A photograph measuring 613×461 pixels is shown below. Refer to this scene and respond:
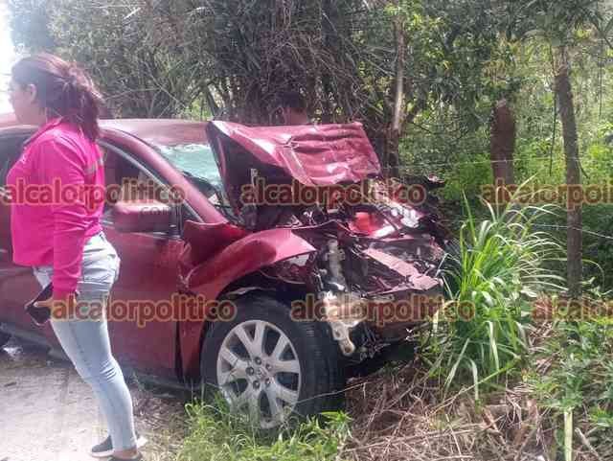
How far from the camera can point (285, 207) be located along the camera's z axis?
3383mm

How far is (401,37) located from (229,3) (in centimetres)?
151

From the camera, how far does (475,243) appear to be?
3.58 meters

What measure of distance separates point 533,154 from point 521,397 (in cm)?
409

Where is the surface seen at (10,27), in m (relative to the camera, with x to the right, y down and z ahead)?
(-7.18, -4.91, 14.87)

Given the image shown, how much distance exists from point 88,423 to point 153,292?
0.84 meters

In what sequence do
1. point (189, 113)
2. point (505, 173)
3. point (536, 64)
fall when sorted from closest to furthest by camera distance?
point (505, 173), point (536, 64), point (189, 113)

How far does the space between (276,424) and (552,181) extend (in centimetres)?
386

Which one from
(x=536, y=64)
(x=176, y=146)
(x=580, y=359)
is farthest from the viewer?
(x=536, y=64)

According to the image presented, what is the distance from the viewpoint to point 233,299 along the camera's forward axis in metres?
3.29

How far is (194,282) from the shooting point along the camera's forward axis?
129 inches

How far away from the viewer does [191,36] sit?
5.48 m

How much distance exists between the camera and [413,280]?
3.14 m

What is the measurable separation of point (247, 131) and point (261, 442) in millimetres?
1643

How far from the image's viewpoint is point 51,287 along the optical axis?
2521 millimetres

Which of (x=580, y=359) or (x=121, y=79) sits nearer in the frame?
(x=580, y=359)

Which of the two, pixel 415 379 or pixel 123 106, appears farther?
pixel 123 106

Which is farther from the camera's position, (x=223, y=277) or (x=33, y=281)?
(x=33, y=281)

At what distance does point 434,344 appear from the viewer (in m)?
3.33

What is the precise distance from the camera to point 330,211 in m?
3.49

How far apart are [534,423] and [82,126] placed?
2416mm

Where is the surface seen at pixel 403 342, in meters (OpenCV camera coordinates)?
(0.54, 0.62, 3.39)

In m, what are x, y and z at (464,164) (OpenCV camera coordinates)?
(1.55, -0.65, 6.05)
